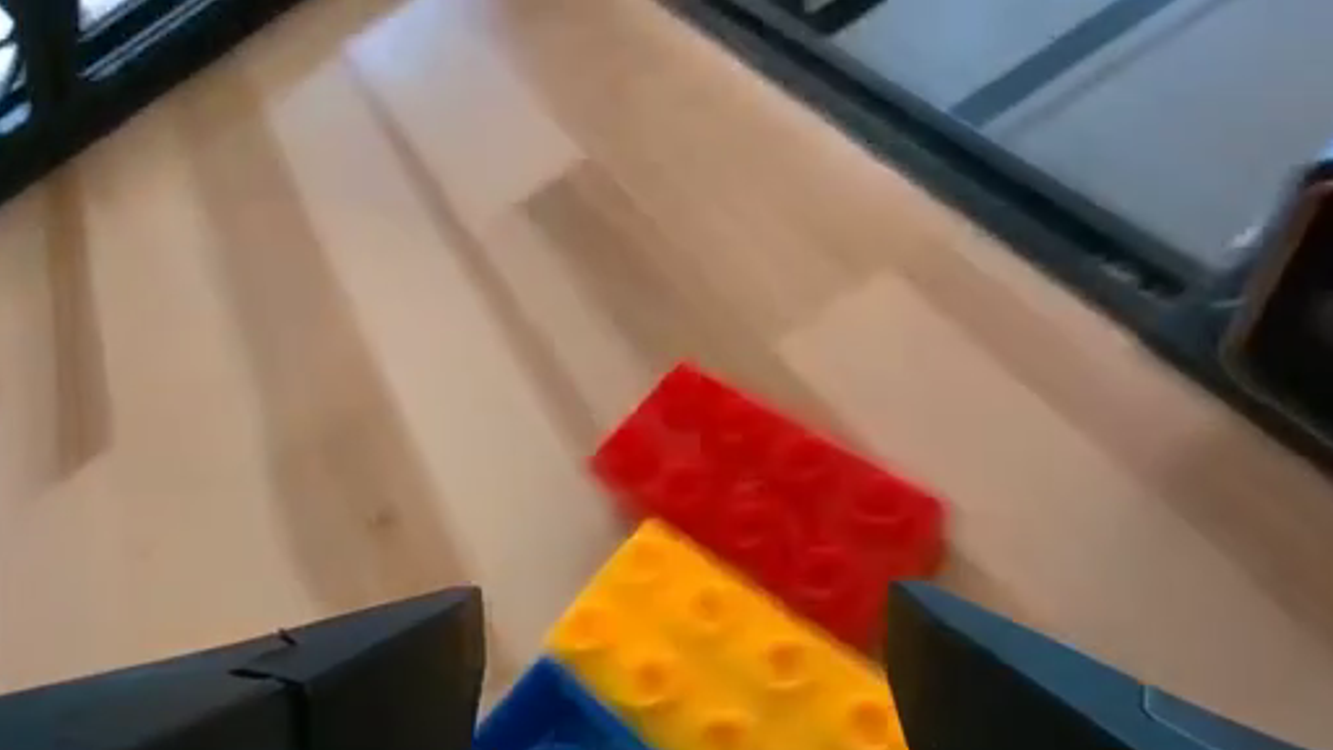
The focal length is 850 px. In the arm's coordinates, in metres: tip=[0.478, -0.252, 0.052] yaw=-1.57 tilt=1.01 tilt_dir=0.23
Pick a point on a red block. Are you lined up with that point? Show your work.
Red block: pixel (824, 527)
Where the gripper would land, going straight down: (725, 684)
Gap right in the picture ~ 0.018 m
Gap up in the picture ~ 0.027 m
Picture right, in the arm's axes = (cos(yaw), sin(yaw)) = (cos(-1.57), sin(-1.57)) = (0.001, -1.000)
Picture up, in the arm's axes = (-sin(yaw), cos(yaw)) = (1.000, 0.001)
Move = gap right * picture right + gap up * picture up = 0.018 * (0.001, -1.000) + 0.027 * (1.000, 0.001) = (0.027, -0.018) m
Goal = tip + move = (0.478, -0.252) + (0.027, -0.018) = (0.505, -0.270) m
Length of the move = sqrt(0.027**2 + (-0.018)**2) = 0.032 m
Lined up (within 0.02 m)? 0.032 >= 0.02, so no
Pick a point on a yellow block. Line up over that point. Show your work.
Yellow block: pixel (761, 709)
Where the gripper would land, going straight down: (725, 684)
Gap right in the picture ~ 0.005 m
Gap up in the picture ~ -0.004 m
Picture right, in the arm's axes = (cos(yaw), sin(yaw)) = (cos(-1.57), sin(-1.57)) = (0.001, -1.000)
Picture up, in the arm's axes = (-sin(yaw), cos(yaw)) = (1.000, 0.001)
Move = gap right * picture right + gap up * picture up = 0.005 * (0.001, -1.000) + (-0.004) * (1.000, 0.001) = (-0.004, -0.005) m
Goal = tip + move = (0.478, -0.252) + (-0.004, -0.005) = (0.474, -0.257) m
Length of the move = sqrt((-0.004)**2 + (-0.005)**2) = 0.006 m
Lined up before the move (within 0.02 m)? 0.006 < 0.02, so yes
